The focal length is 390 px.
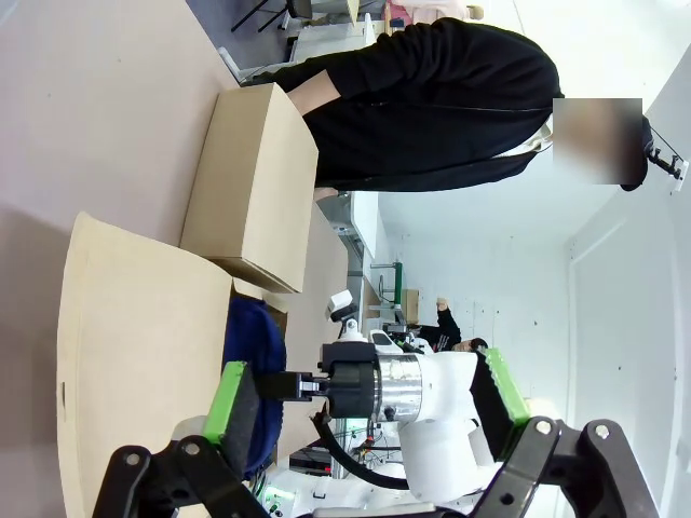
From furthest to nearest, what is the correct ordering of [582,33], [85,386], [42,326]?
[582,33], [42,326], [85,386]

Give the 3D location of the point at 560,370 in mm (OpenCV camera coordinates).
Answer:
(1938, 954, 3069)

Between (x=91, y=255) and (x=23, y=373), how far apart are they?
0.122 meters

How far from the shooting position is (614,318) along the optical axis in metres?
2.435

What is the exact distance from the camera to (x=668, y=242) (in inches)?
71.97

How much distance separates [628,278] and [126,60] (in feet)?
9.942

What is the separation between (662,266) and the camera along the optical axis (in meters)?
1.893

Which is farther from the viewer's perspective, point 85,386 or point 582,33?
point 582,33

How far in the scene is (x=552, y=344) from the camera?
3.180m

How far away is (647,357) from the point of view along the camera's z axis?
1.918 meters

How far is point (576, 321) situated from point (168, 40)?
3.693m

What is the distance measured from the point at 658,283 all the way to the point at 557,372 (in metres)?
1.434

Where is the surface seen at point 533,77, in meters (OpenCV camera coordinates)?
(0.401, -0.399, 0.700)

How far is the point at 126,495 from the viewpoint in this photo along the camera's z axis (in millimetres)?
73

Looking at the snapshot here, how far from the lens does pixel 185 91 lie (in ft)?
1.365

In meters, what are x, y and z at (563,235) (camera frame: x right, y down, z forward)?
(2.097, -0.278, 3.372)

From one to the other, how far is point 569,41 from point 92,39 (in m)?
2.644

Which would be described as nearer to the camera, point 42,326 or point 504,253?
point 42,326

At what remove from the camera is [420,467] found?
1.432 ft

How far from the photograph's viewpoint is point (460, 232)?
3.671 m

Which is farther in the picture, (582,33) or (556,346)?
(556,346)

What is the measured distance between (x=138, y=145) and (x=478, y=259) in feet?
11.852

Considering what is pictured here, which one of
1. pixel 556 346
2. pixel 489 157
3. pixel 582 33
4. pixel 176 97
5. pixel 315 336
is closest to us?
pixel 176 97
